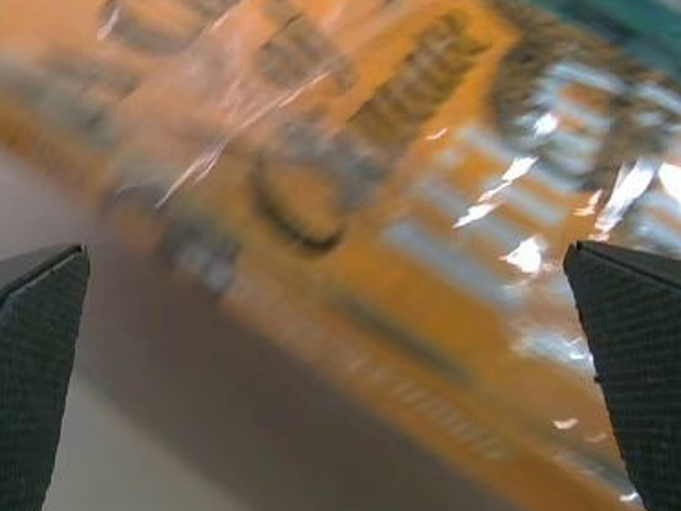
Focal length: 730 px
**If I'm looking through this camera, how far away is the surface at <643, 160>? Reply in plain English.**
The surface at <643, 160> sits about 22.1 cm away.

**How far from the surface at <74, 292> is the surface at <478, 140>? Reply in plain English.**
~14.1 cm

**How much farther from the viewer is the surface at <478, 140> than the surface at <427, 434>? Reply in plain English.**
It's 4.5 cm farther away.

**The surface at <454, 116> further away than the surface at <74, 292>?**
yes

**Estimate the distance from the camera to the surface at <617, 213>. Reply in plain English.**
20.5 cm from the camera.

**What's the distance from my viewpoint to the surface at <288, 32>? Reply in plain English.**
That's 20.9 cm.

